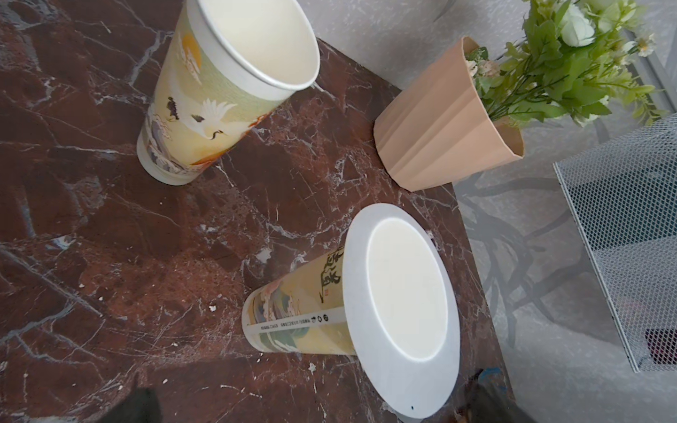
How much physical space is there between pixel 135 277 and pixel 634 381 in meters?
0.825

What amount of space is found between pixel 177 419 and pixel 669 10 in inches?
37.52

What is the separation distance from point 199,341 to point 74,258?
11.3 centimetres

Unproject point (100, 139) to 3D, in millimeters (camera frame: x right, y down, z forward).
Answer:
(-204, -57, 256)

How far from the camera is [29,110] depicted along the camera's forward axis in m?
0.226

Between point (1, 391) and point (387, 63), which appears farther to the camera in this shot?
point (387, 63)

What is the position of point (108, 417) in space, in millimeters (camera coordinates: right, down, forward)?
(-58, 49, 73)

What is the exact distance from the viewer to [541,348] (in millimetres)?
703

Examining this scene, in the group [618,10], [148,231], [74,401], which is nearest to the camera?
[74,401]

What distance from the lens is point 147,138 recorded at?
250mm

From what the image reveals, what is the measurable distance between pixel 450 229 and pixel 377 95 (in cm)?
30.8

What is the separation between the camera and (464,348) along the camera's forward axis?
1.912ft

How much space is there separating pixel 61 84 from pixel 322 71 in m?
0.377

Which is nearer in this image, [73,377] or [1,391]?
[1,391]

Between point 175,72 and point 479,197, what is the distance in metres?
0.772

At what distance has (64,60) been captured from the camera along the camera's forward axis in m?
0.256

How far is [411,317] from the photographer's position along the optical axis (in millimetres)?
200

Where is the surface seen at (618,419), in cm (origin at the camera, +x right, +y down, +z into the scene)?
(51.2, 36.1, 61.7)

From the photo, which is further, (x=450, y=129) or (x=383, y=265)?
(x=450, y=129)

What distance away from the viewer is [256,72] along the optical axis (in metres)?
0.171

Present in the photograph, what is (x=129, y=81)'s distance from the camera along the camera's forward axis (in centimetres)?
29.2

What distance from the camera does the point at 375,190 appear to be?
540mm

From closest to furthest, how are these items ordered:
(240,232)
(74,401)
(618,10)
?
(74,401) < (240,232) < (618,10)
